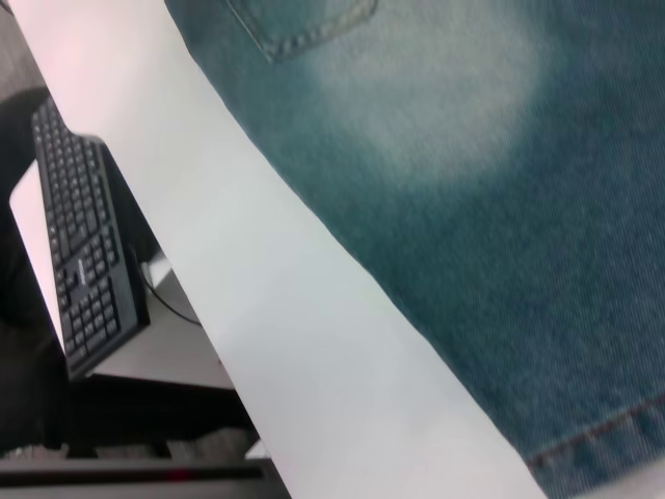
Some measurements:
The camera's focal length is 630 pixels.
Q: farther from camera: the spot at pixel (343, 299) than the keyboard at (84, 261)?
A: No.
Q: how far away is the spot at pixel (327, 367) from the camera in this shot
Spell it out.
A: Twenty-eight centimetres.
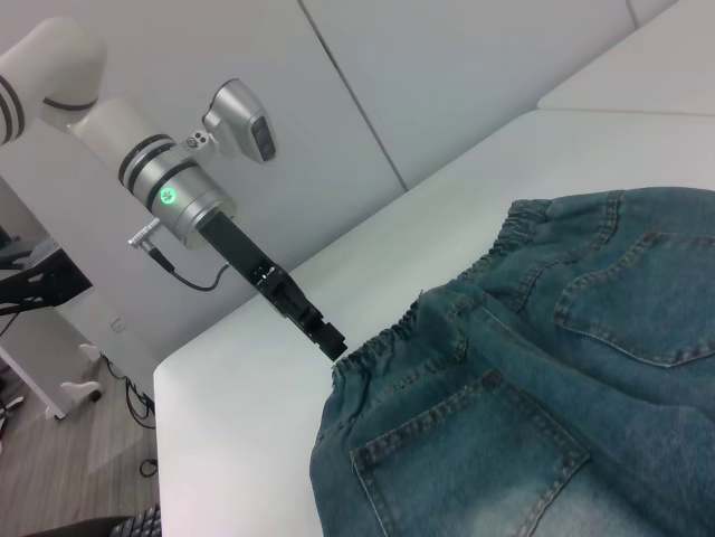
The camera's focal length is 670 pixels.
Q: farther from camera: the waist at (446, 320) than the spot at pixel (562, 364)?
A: Yes.
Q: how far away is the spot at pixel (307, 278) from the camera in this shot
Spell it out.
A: Seventy-eight centimetres.
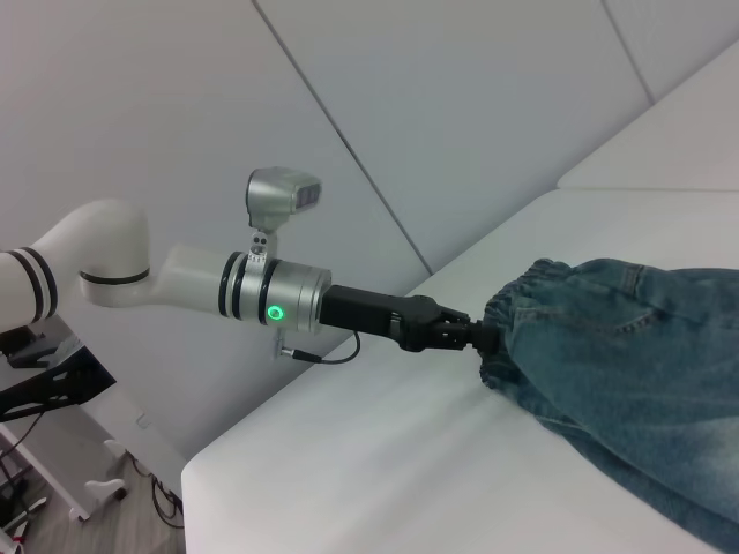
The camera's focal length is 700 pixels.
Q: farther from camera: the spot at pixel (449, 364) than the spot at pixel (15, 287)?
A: Yes.
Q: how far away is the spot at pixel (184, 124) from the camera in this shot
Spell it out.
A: Seventy-four centimetres.
